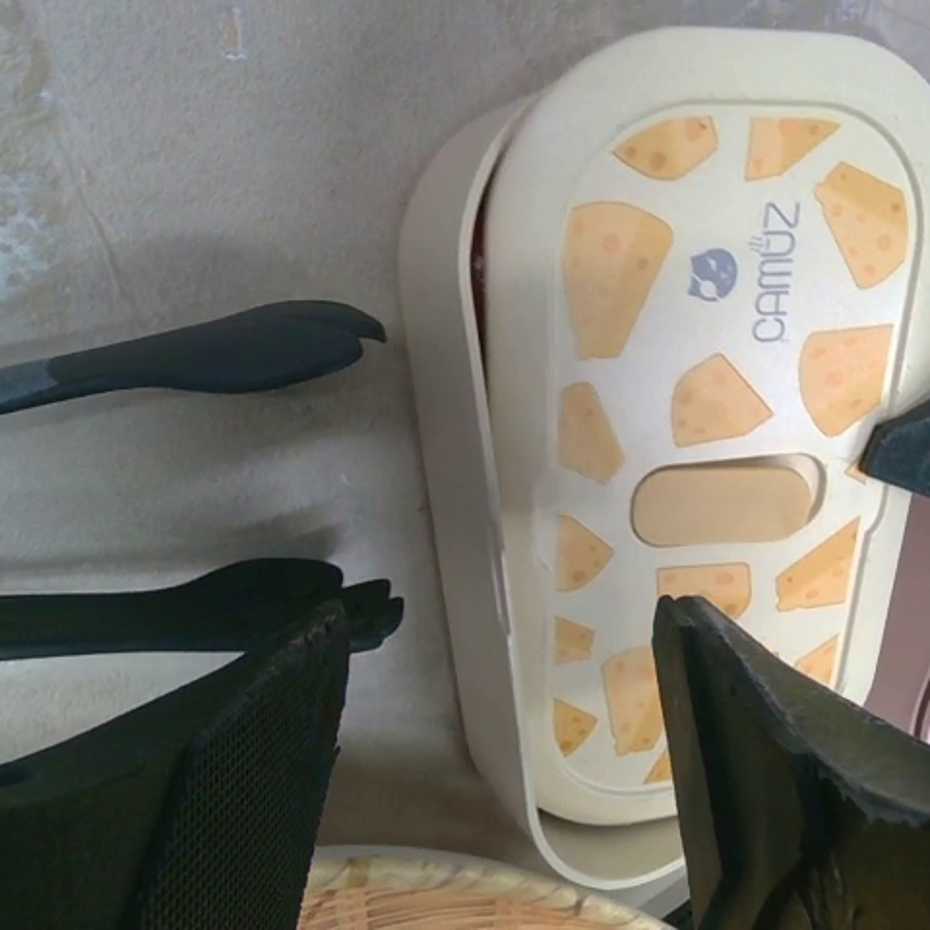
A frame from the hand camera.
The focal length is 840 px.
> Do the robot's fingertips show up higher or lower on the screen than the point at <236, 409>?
Lower
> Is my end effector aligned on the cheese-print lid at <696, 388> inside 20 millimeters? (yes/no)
No
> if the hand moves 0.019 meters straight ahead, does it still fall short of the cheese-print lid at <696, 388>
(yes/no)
Yes
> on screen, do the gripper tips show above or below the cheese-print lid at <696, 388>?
Below
